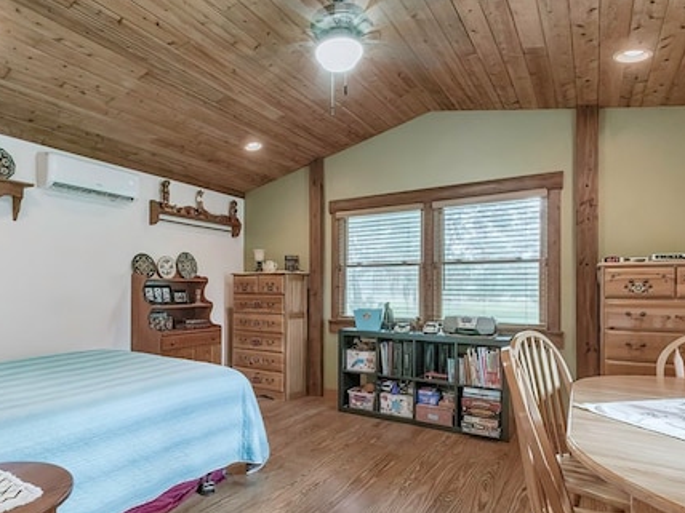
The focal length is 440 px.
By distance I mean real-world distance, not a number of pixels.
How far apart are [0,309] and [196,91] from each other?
217 centimetres

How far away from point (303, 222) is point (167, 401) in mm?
3119

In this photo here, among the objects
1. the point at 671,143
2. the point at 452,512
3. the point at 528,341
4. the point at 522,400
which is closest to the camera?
the point at 522,400

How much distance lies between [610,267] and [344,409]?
95.7 inches

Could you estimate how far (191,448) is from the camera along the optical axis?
2.12 metres

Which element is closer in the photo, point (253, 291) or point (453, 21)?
point (453, 21)

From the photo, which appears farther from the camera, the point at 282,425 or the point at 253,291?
the point at 253,291

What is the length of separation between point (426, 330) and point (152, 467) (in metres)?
2.67

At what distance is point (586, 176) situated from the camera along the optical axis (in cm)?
374

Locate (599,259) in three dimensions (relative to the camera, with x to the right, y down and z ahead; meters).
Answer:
(1.95, 0.04, 3.68)

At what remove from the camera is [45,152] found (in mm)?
3267

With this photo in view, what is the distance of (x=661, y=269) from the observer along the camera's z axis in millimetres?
3098

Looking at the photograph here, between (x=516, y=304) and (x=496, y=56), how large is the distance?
2.01m

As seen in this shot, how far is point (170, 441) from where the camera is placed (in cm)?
202

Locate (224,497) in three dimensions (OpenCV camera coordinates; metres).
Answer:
(-0.66, 1.36, 2.30)

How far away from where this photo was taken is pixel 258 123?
3.80 meters

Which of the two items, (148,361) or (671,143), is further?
(671,143)

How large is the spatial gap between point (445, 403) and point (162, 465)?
2.52 metres

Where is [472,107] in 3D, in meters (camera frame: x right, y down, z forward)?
(1.10, -1.28, 4.09)

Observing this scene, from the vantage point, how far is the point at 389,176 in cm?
454

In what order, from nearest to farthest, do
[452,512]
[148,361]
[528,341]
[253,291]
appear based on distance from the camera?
[528,341] < [452,512] < [148,361] < [253,291]

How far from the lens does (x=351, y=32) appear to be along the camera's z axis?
2.46m

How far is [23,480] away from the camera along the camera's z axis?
114 cm
